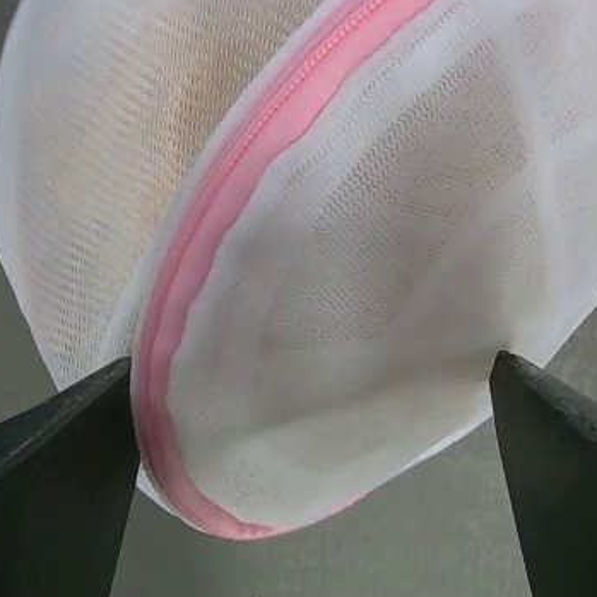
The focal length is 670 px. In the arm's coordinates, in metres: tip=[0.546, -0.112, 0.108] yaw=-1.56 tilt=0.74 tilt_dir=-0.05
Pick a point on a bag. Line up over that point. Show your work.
Bag: pixel (341, 135)
Going straight down, the gripper lands at: (317, 372)
Gap right in the image ~ 0.002 m
Gap up in the image ~ 0.047 m
Image right, in the arm's axes = (cos(yaw), sin(yaw)) = (cos(-1.56), sin(-1.56)) = (0.011, -1.000)
Image up, in the arm's axes = (-sin(yaw), cos(yaw)) = (1.000, 0.011)
Move = gap right * image right + gap up * image up = 0.002 * (0.011, -1.000) + 0.047 * (1.000, 0.011) = (0.047, -0.001) m
Goal = tip + move = (0.546, -0.112) + (0.047, -0.001) = (0.593, -0.113) m
Distance to move = sqrt(0.047**2 + (-0.001)**2) = 0.047 m
Lined up before moving (within 0.02 m)? 0.047 >= 0.02, so no
